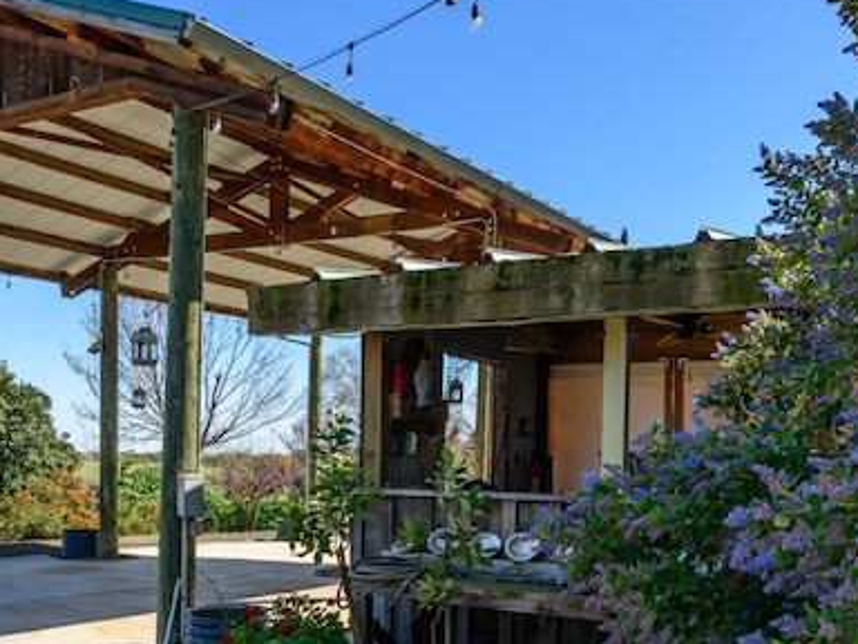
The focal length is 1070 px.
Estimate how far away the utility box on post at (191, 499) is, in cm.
709.0
